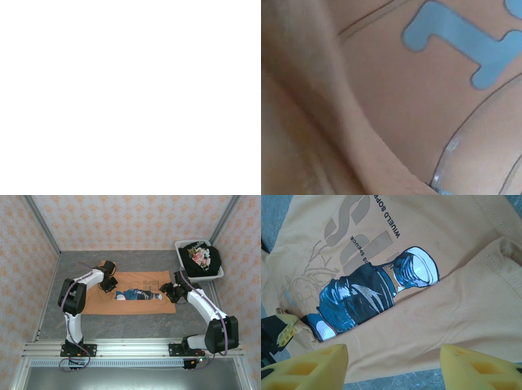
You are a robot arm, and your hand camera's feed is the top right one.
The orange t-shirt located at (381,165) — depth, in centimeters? approx. 8.9cm
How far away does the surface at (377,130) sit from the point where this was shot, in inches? approx. 3.9in
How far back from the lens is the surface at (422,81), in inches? approx. 3.8in
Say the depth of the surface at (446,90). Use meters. approx. 0.097m
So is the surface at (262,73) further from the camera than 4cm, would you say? yes
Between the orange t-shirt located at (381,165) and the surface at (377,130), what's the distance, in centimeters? approx. 1.3cm
